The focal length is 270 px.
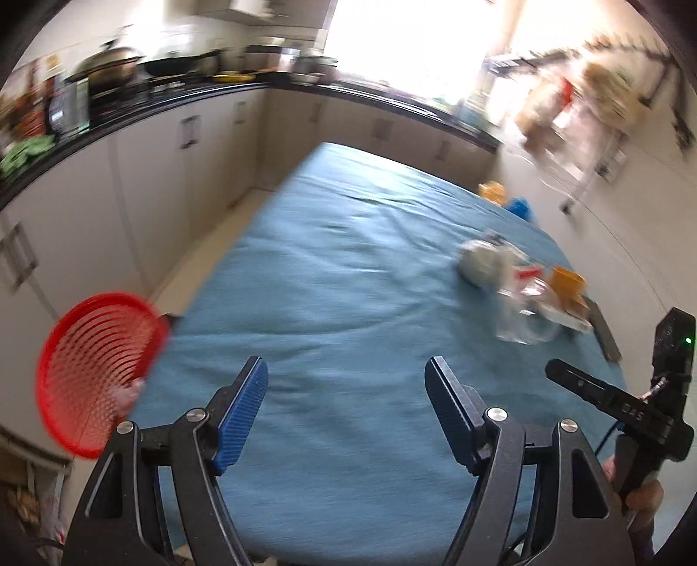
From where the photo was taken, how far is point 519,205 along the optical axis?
35.26 inches

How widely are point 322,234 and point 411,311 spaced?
0.444ft

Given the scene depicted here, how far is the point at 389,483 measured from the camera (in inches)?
5.66

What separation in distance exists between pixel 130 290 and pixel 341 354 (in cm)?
95.8

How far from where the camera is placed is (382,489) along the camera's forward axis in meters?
0.14

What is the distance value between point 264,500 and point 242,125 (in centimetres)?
152.4

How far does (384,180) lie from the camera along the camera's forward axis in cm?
48.3

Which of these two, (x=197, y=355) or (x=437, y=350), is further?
(x=437, y=350)

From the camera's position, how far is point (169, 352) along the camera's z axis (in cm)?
16.4

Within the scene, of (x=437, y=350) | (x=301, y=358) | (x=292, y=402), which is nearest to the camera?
(x=292, y=402)

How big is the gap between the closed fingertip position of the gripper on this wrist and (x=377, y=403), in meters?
0.08

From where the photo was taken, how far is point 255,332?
0.20m

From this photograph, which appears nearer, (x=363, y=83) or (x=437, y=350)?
(x=437, y=350)

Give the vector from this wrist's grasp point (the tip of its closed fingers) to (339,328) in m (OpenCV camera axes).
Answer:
(-0.006, -0.002, 0.094)

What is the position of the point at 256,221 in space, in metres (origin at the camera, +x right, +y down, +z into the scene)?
(-0.105, -0.080, 0.294)

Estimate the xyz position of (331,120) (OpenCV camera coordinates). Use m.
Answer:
(-0.090, -0.992, 1.350)

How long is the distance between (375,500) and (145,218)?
1.02 meters

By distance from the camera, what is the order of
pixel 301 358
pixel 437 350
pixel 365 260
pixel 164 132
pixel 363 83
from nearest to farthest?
1. pixel 301 358
2. pixel 437 350
3. pixel 365 260
4. pixel 164 132
5. pixel 363 83

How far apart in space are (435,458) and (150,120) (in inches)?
40.32

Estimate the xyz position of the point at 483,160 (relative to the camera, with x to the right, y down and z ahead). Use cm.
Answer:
(83.6, -79.3, 134.7)

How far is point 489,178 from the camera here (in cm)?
135.2

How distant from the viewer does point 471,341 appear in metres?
0.26

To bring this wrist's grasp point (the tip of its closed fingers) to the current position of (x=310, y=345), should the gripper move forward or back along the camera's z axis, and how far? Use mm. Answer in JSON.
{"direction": "forward", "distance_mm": 75}

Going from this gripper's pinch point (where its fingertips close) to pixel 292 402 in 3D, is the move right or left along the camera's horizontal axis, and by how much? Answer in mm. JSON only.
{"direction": "left", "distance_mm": 37}

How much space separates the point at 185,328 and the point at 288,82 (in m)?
1.68

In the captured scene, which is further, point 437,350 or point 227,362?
point 437,350

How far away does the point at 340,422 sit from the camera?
0.551 feet
